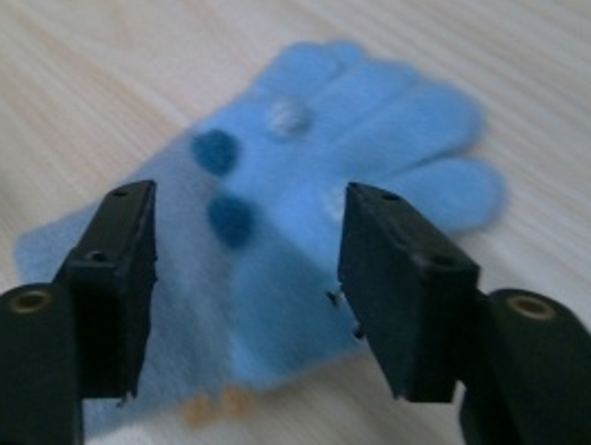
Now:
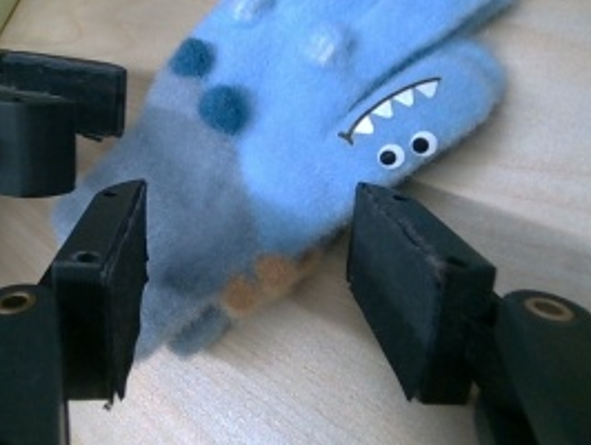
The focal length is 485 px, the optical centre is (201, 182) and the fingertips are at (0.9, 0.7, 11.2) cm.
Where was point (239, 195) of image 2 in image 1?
[222, 311]
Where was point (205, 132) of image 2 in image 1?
[207, 236]
